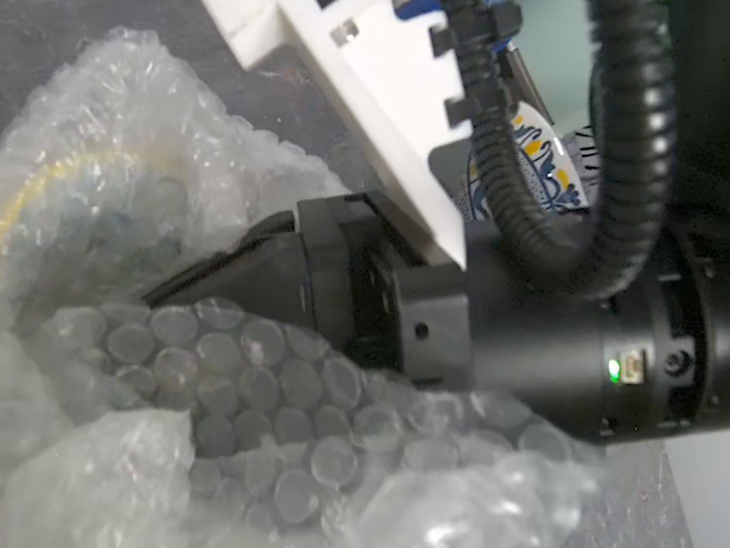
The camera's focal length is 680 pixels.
The scene depth at point x=661, y=305 is 156 millimetres.
The picture puts point x=299, y=283 at a depth of 149 millimetres.
Of point x=440, y=98 and point x=363, y=447, the one nearer the lens is point x=363, y=447.
The distance of point x=363, y=447 from point x=582, y=415 is about 55 millimetres.
